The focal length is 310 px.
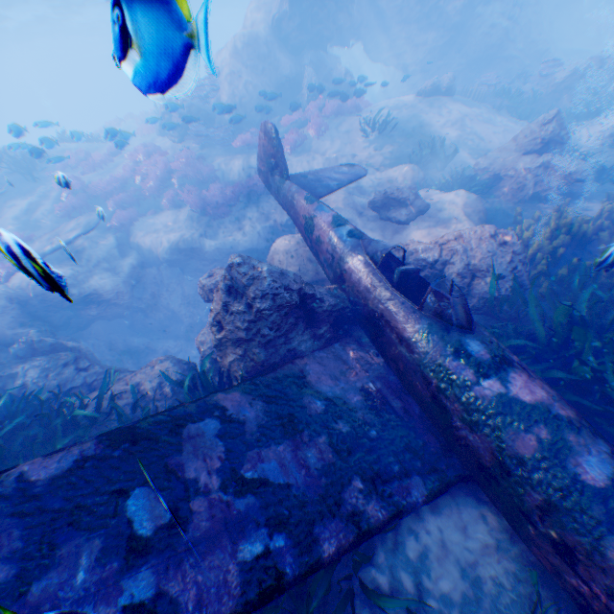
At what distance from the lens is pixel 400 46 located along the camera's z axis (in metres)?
20.9

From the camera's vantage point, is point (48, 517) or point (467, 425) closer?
point (48, 517)

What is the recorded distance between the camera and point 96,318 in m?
11.6

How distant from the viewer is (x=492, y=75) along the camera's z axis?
695 inches

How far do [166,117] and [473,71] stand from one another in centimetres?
1973

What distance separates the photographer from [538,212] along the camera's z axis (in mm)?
8812

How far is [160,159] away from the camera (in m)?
16.4

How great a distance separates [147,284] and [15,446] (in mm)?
9471

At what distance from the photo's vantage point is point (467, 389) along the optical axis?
391 centimetres

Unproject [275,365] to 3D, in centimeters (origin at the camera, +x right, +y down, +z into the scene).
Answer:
(-53, 99, 521)

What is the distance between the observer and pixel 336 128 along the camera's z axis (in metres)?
15.4

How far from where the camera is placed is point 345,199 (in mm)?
10305

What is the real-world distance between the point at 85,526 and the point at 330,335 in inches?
166

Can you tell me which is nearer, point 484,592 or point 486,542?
point 484,592

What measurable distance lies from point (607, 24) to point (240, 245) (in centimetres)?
3549

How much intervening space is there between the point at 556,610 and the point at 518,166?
11.3m

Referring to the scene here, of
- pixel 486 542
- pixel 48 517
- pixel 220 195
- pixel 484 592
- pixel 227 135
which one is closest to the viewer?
pixel 48 517

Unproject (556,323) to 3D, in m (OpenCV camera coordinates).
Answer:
(3.90, 0.26, 4.80)

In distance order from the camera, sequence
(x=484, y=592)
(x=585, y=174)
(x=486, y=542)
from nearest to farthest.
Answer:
(x=484, y=592)
(x=486, y=542)
(x=585, y=174)

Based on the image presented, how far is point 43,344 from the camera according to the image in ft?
26.1

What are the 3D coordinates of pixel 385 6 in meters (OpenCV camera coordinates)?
(4.86, -18.69, 19.08)

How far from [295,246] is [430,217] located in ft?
13.9

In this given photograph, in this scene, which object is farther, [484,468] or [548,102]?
[548,102]
